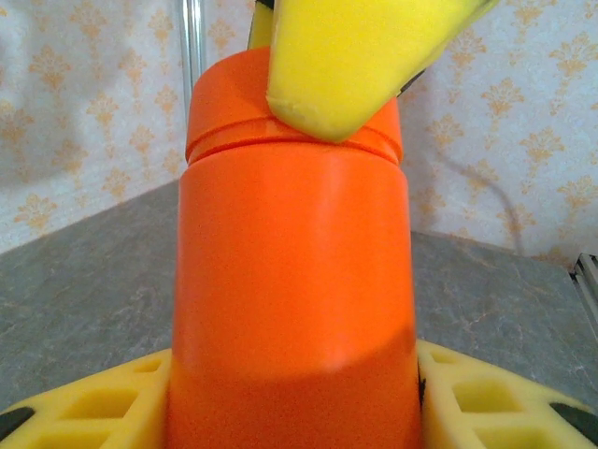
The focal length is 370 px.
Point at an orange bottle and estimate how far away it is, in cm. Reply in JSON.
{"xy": [293, 345], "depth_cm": 5.8}
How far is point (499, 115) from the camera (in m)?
0.56
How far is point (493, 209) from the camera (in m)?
0.61
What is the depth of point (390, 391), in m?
0.06
